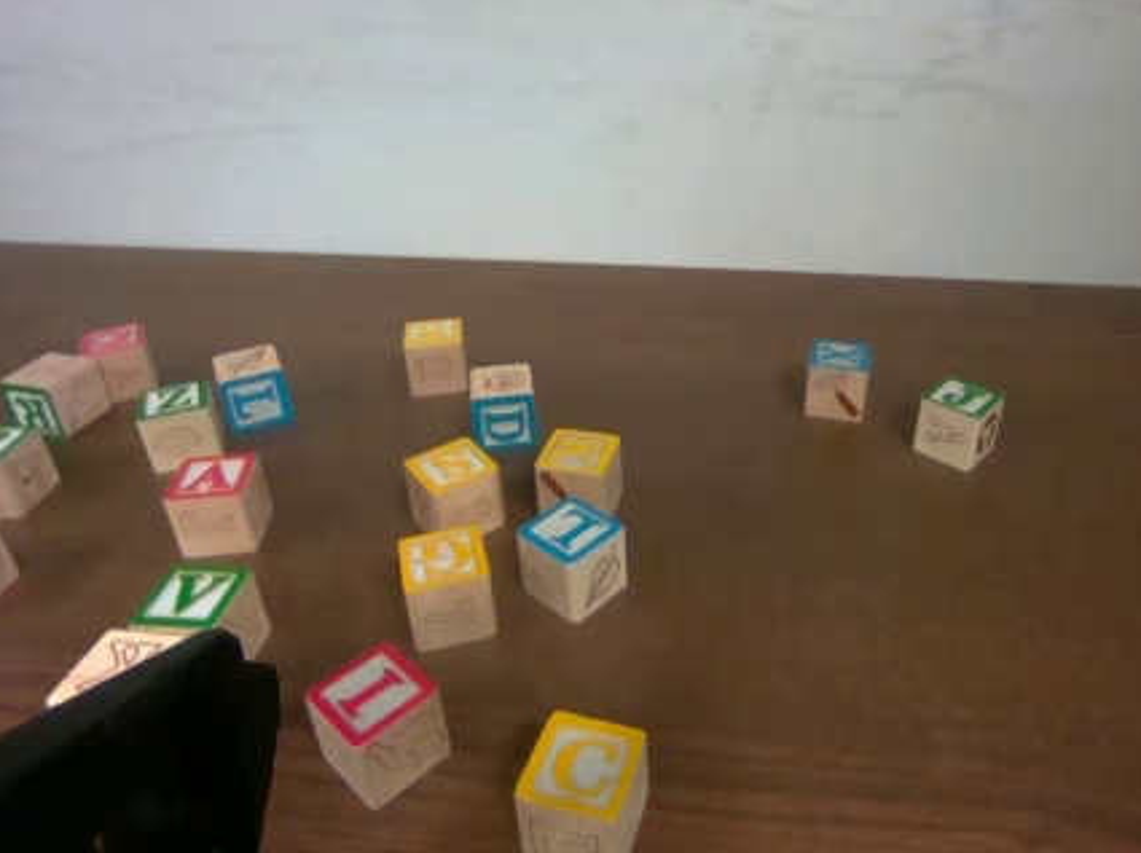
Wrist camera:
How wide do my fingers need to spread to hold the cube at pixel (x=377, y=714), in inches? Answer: 1.5in
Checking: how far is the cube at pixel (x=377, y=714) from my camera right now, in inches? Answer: 10.1in
